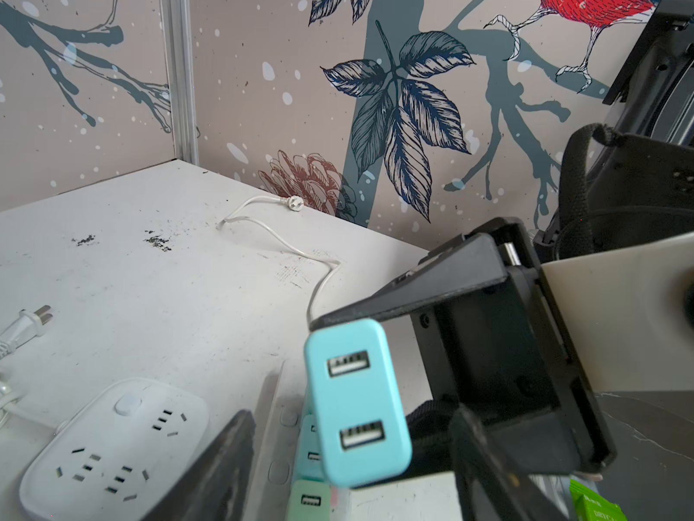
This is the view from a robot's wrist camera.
Is the point at (24, 271) nearer the camera than the point at (337, 406), or is it the reverse?
The nearer one is the point at (337, 406).
Work out how far the point at (198, 25) is from the camera's viewpoint.
Looks like 62.4 centimetres.
Check whether the point at (232, 272) lies at a greater depth than the point at (599, 318).
yes
Measured from the camera, is the point at (108, 399) farther than the point at (358, 258)?
no
Please determine how far apart the point at (232, 272) and the point at (198, 25) are.
Close to 53.7 centimetres.
need distance the point at (358, 258) to the point at (108, 399)
The distance is about 39.6 centimetres.
